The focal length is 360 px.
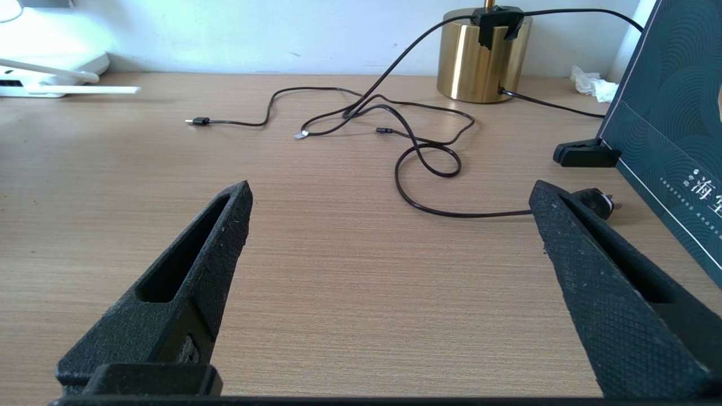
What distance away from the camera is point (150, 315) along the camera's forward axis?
7.0 cm

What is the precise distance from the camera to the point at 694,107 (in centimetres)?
29.7

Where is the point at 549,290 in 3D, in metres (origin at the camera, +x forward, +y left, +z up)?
(0.271, -0.138, -0.063)

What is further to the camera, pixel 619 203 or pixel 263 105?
pixel 263 105

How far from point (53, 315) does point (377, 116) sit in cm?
38.8

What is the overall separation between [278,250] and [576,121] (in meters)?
0.42

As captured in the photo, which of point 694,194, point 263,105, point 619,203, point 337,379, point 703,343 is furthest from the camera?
point 263,105

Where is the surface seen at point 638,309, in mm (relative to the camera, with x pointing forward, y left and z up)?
(73, -55, -21)

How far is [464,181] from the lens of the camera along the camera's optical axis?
377 mm

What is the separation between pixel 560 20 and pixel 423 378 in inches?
22.51

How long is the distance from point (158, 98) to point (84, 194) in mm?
233

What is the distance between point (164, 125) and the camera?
47.6 cm

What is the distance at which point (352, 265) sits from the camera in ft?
0.95

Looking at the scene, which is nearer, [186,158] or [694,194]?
[694,194]

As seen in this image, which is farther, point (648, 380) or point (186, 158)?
point (186, 158)

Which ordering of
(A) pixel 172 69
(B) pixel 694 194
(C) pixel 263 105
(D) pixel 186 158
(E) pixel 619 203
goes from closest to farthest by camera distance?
(B) pixel 694 194
(E) pixel 619 203
(D) pixel 186 158
(C) pixel 263 105
(A) pixel 172 69

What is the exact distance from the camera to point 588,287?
9.0cm

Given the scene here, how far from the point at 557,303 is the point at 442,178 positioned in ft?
0.54

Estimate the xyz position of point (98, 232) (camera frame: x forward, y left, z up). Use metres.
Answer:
(0.320, 0.233, -0.023)

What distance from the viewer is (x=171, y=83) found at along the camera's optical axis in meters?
0.59

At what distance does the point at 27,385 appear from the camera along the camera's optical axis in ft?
0.71

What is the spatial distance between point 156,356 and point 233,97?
540mm

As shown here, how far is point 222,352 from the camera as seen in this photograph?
23.3cm
